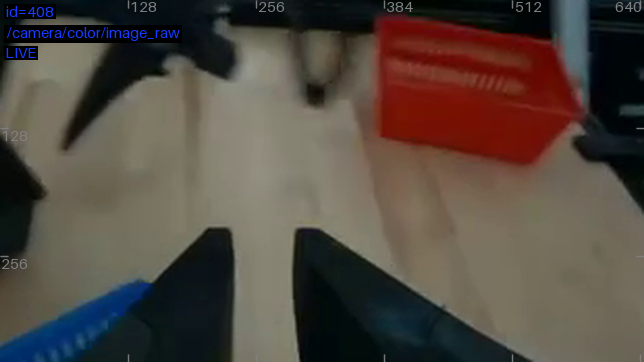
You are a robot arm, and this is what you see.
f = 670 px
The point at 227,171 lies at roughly 49.6 cm from the camera.
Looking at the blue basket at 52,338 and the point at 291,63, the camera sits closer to the blue basket at 52,338.
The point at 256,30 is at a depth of 66.6 cm.
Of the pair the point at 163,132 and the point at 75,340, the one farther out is the point at 163,132.
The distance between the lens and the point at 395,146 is 55.5 cm.
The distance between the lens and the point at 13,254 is 38.9 cm.
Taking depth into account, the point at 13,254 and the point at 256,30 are 36.1 cm apart.
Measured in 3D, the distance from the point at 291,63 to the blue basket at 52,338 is 38.9 cm.
